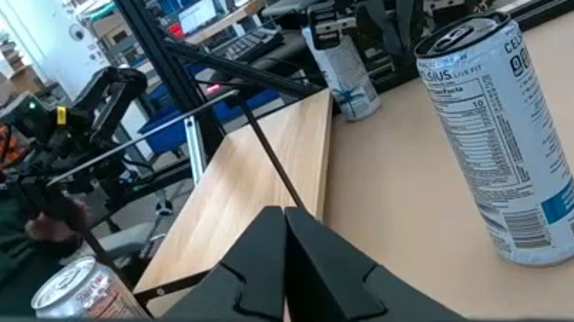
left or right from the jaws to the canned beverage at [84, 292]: left
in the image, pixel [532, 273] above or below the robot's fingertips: below
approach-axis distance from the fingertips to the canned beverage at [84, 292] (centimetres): 18.6
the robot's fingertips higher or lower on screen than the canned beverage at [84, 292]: higher
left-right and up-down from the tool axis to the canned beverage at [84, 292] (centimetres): left: 12.6, down: 16.3
